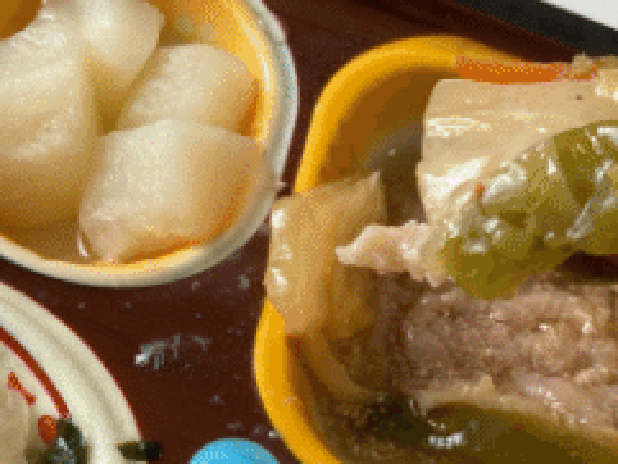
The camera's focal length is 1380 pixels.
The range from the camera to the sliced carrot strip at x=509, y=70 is 0.198 m.
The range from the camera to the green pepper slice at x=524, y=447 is 0.206 m.
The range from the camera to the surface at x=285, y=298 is 0.195 m.
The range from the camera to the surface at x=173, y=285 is 0.197 m.
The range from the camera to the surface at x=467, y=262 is 0.169 m.
